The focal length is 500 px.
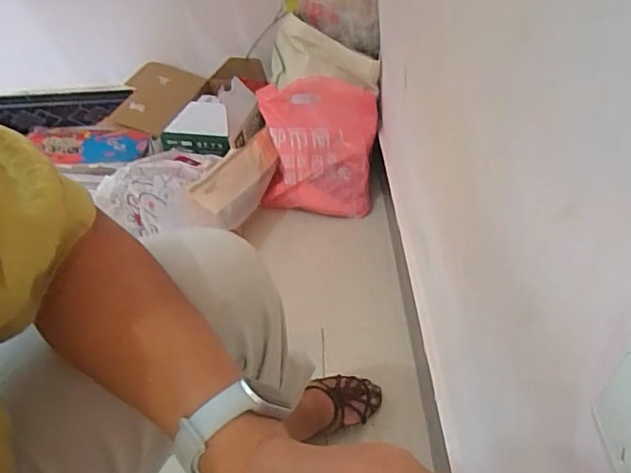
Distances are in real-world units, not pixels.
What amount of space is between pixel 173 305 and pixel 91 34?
3.821 feet

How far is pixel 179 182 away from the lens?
99.7cm

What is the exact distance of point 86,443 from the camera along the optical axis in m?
0.376

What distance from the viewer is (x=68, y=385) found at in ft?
1.215

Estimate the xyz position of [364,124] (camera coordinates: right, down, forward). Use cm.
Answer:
(11.4, -25.1, 116.3)

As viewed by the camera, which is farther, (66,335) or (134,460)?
(134,460)

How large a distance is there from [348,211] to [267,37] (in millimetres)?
458

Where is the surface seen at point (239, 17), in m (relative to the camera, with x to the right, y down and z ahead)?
(-0.166, -0.494, 1.217)

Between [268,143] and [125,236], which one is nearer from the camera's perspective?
[125,236]

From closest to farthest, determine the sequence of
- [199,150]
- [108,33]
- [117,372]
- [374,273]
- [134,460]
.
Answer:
[117,372], [134,460], [374,273], [199,150], [108,33]

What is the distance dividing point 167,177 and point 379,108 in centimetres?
48.4

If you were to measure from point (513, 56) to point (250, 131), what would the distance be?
0.589m

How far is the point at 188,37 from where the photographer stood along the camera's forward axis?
127.1cm

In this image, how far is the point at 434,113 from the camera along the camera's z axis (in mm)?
1122

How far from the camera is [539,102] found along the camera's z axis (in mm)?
1013

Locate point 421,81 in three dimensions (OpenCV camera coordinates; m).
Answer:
(0.228, -0.329, 1.089)

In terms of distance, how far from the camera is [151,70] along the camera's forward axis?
125.1cm

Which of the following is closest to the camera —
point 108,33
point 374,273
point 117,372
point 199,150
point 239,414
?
point 239,414

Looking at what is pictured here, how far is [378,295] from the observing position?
0.964 metres

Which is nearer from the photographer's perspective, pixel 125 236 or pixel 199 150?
pixel 125 236

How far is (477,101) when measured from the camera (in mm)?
1074

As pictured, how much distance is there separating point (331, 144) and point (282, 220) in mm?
199

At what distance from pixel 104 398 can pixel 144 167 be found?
2.223 feet
